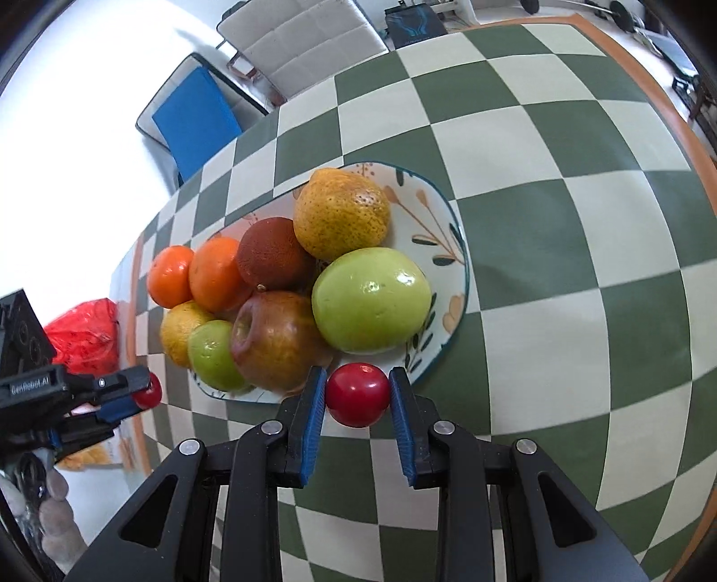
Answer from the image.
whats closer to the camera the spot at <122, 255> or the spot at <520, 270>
spot at <520, 270>
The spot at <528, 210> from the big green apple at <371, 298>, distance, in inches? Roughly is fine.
5
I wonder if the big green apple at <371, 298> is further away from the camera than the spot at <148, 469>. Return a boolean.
False
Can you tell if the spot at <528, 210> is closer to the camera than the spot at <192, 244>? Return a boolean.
True
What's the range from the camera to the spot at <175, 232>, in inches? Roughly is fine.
14
